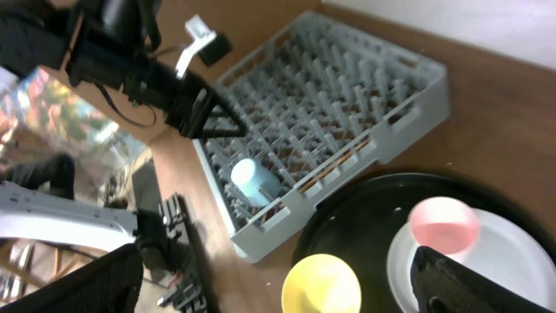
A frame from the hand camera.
does the tool need to go right to center on the pale round plate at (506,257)
Answer: Yes.
distance gripper fingertips→the round tray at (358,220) (centimetres)? Roughly is fine. Tell me briefly.
Answer: Close to 43 centimetres.
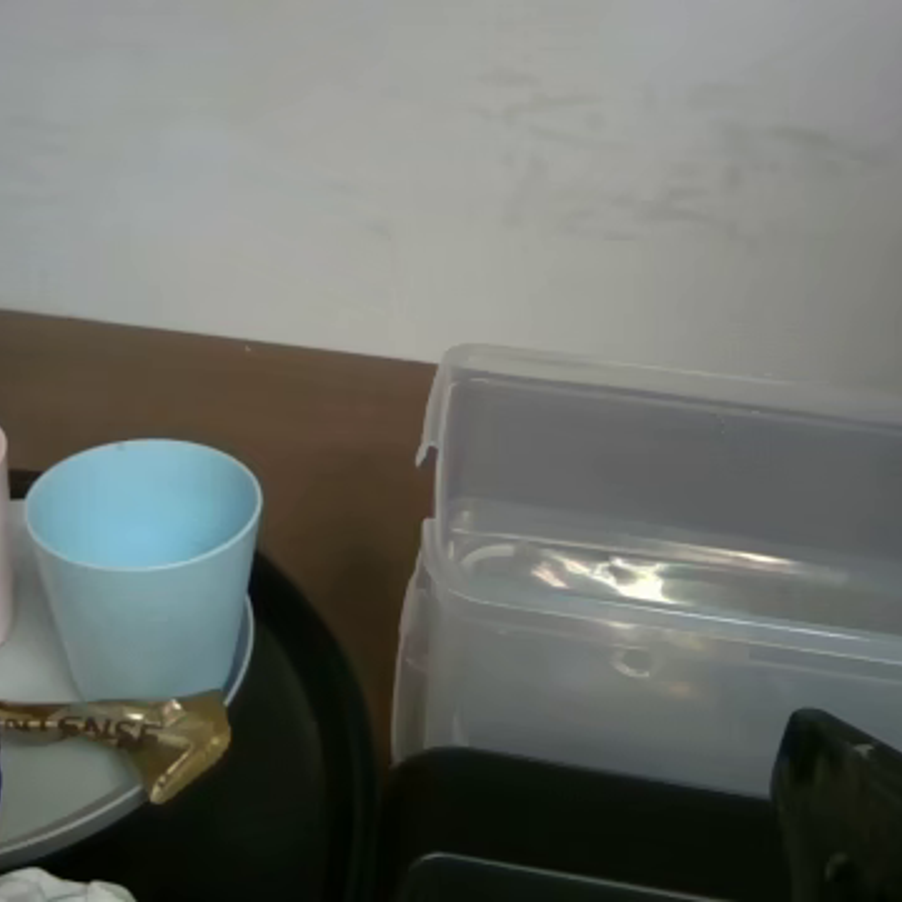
does the tool need to go right to center on the pale plate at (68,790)
Answer: No.
distance gripper fingertips→the round black tray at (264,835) (centimetres)? Roughly is fine. Tell me briefly.
Answer: Close to 20 centimetres.
